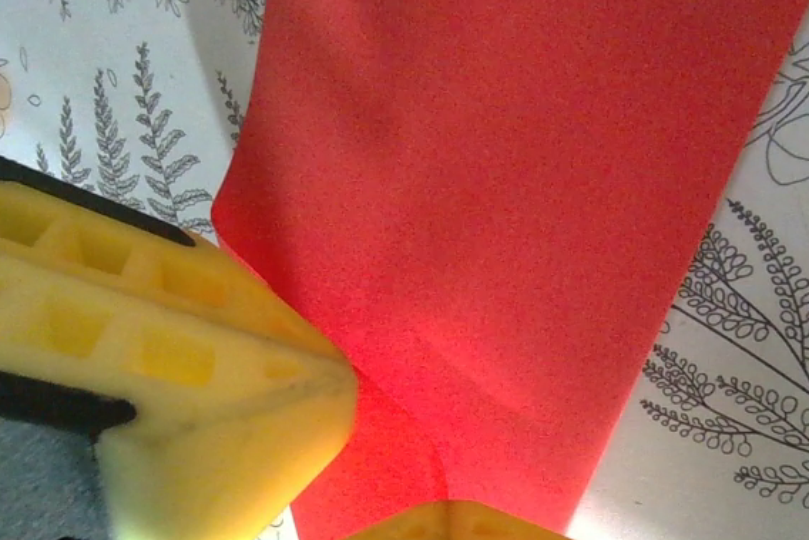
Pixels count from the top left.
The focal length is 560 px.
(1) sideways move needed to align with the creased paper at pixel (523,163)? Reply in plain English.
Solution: The side offset from the fingertips to the creased paper at pixel (523,163) works out to 1.3 cm to the right.
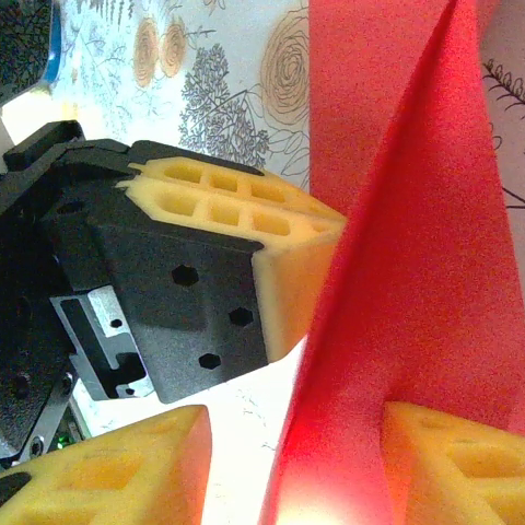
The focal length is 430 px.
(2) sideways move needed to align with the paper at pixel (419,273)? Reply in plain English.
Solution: The side offset from the fingertips to the paper at pixel (419,273) works out to 2.8 cm to the right.
